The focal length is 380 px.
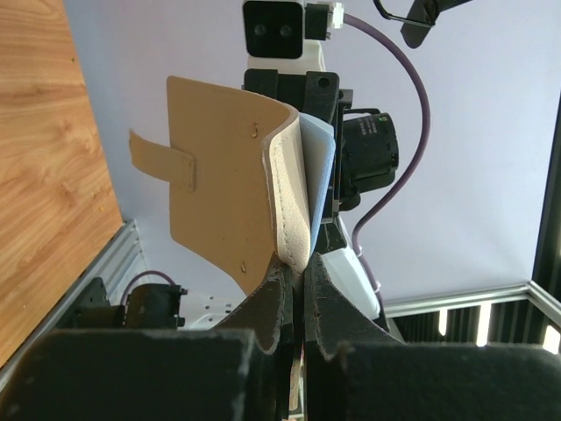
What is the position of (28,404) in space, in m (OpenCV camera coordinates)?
(-0.020, 0.016, 0.032)

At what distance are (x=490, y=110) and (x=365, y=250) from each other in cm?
39.1

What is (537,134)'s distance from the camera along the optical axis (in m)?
0.77

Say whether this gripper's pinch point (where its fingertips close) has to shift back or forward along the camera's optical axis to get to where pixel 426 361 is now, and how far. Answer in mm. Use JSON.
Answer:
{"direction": "back", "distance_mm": 117}

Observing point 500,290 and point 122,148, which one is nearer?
point 122,148

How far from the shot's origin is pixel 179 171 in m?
0.20

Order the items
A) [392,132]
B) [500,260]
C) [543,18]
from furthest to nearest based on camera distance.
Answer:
[500,260] > [543,18] > [392,132]

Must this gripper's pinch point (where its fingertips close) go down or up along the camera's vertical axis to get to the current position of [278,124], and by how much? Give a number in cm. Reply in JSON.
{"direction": "up", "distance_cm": 5.1}

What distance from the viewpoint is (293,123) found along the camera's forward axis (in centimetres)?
12.8

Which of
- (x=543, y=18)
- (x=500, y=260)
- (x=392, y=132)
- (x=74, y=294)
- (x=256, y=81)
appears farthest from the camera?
(x=500, y=260)

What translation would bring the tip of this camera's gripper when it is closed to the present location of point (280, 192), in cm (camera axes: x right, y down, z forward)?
(-0.8, -2.5, -2.7)

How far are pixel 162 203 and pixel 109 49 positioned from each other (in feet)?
0.97

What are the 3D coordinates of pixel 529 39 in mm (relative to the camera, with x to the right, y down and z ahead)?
(480, -330, 700)

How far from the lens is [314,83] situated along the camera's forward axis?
0.25 metres

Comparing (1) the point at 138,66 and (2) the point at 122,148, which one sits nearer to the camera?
(1) the point at 138,66

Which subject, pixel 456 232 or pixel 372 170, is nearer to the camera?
pixel 372 170

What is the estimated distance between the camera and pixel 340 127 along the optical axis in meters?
0.28

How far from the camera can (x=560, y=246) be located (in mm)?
2207

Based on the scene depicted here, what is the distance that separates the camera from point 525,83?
731 mm

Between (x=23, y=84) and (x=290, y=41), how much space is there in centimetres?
40.0

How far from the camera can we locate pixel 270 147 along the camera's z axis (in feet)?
0.39

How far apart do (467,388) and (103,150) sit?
80.9 centimetres

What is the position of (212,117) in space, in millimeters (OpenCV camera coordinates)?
(-31, -43, 178)

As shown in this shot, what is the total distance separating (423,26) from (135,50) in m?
0.54

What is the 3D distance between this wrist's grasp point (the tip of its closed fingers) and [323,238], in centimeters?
24.2

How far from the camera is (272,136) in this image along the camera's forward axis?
122 mm

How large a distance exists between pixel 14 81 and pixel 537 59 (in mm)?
875
